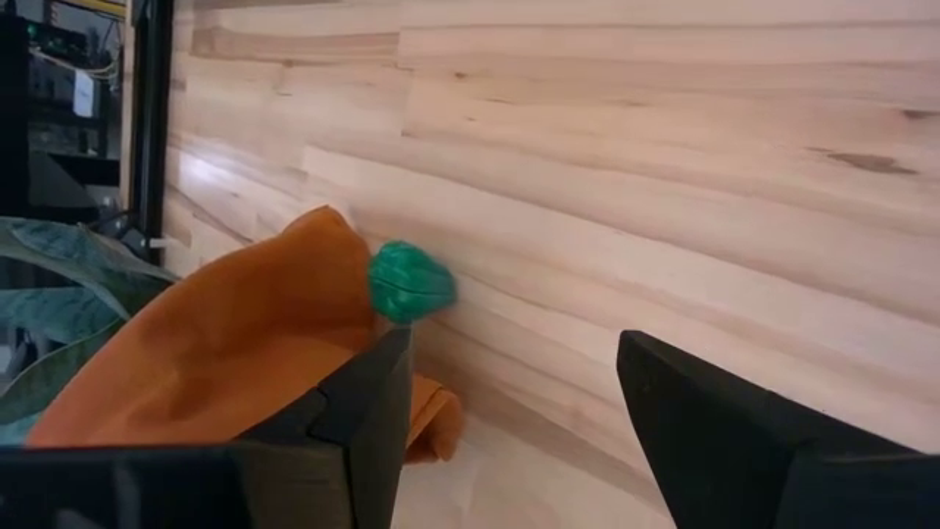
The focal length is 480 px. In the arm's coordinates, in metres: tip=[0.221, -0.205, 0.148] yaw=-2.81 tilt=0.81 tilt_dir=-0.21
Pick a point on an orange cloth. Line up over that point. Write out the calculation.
Orange cloth: at (262, 322)
Where the gripper would land: (708, 316)
Error right in the picture ≈ -0.213 m
Error up in the picture ≈ -0.009 m
Picture right, in the arm's axes = (cos(yaw), sin(yaw)) = (cos(-2.81), sin(-2.81)) = (-0.946, -0.326)
Picture up, in the arm's axes = (-sin(yaw), cos(yaw)) = (0.326, -0.946)
Move = error right · picture right + error up · picture up = -0.213 · (-0.946, -0.326) + (-0.009) · (0.326, -0.946) = (0.199, 0.078) m
Goal = tip + move = (0.221, -0.205) + (0.199, 0.078) = (0.420, -0.127) m
Distance to move = √(0.199² + 0.078²) = 0.214 m
Lined up before moving (within 0.02 m)? 0.214 ≥ 0.02, so no
